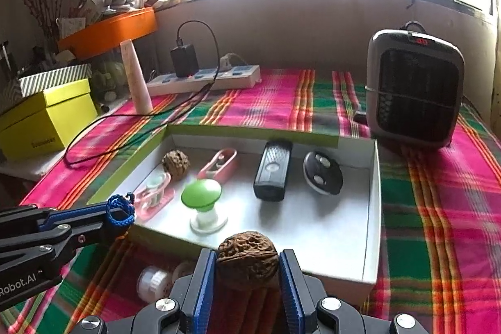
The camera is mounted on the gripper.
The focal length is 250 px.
Q: Find the distance between the box at x=40, y=126 and the black remote at x=270, y=183. Roughly is fine. Answer in a sentence.
A: The estimated distance from the black remote at x=270, y=183 to the box at x=40, y=126 is 48 cm.
Q: The black remote at x=270, y=183 — depth? Roughly is fine. Answer in a sentence.
A: Along the camera's viewing axis, the black remote at x=270, y=183 is 21 cm out.
Q: the walnut at x=247, y=257, width
Roughly is fine. Answer in a sentence.
A: The real-world width of the walnut at x=247, y=257 is close to 3 cm.
Q: Which of these is closer to the viewer: the box at x=40, y=126 or the walnut at x=247, y=257? Answer in a sentence.
A: In the comparison between the box at x=40, y=126 and the walnut at x=247, y=257, the closer to the camera is the walnut.
Q: would the black remote at x=270, y=183 be more than 4 cm across
A: no
